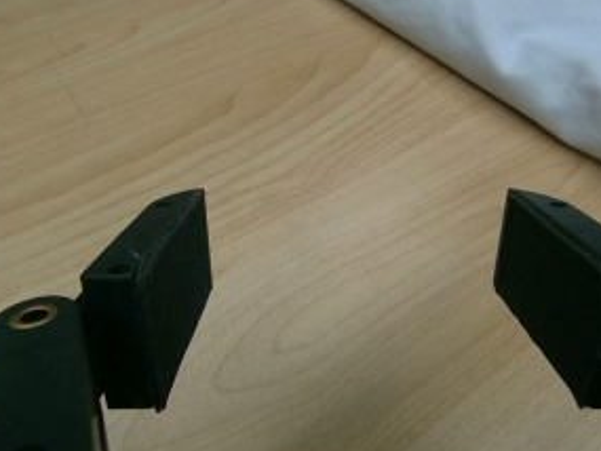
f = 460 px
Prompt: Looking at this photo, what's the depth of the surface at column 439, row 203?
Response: 18.0 centimeters

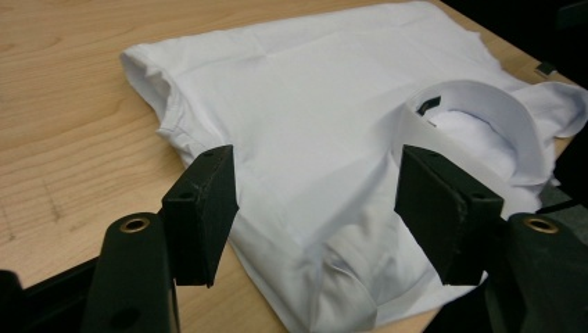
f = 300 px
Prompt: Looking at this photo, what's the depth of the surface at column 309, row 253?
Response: 19.0 centimeters

